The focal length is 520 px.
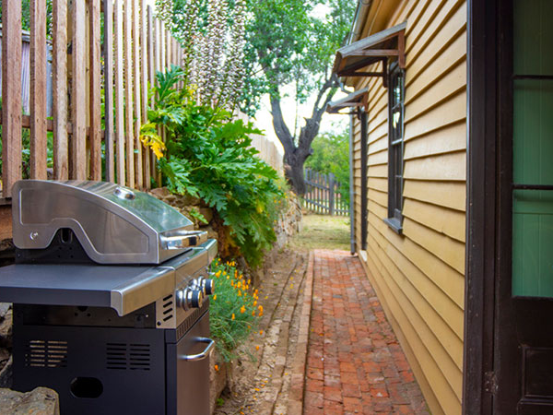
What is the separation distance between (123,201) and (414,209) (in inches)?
127

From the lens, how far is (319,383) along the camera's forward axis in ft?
14.1

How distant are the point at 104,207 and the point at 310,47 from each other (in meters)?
17.8

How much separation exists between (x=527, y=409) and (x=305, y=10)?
17062 millimetres

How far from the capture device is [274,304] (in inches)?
252

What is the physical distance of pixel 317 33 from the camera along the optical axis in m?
19.2

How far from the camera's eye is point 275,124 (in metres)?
19.8

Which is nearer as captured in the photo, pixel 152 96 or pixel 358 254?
pixel 152 96

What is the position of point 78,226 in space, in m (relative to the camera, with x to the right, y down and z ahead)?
(-0.72, 0.07, 1.89)

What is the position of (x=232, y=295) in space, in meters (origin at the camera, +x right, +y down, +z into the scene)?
(-0.36, 0.72, 4.29)

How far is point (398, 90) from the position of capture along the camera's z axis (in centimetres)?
591

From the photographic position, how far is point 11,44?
8.07ft

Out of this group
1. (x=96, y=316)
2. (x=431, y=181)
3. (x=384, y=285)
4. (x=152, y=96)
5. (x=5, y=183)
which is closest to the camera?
(x=96, y=316)

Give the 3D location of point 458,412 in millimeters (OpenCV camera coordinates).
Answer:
(1070, 1206, 3103)

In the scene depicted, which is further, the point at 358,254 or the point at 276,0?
the point at 276,0

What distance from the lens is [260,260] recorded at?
6478 millimetres

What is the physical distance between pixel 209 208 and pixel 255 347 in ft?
5.57

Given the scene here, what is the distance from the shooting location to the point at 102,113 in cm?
399

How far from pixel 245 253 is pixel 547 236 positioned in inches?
146

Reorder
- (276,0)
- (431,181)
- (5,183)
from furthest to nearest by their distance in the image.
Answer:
(276,0), (431,181), (5,183)

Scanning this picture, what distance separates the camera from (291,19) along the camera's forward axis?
55.3ft

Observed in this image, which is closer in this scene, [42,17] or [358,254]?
[42,17]

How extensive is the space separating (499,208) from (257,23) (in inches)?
609
